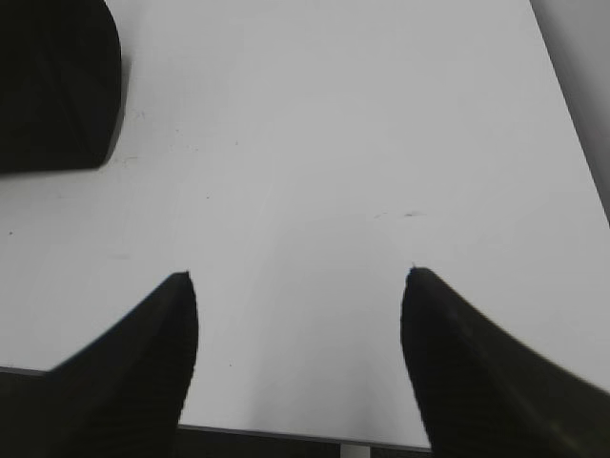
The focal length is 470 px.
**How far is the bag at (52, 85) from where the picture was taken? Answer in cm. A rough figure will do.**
33

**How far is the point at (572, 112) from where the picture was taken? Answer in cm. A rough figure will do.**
46

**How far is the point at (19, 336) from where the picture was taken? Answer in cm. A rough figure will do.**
30

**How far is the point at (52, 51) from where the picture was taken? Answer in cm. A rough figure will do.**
31

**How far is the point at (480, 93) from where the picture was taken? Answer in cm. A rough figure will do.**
45

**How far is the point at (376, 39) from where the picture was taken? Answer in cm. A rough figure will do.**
48

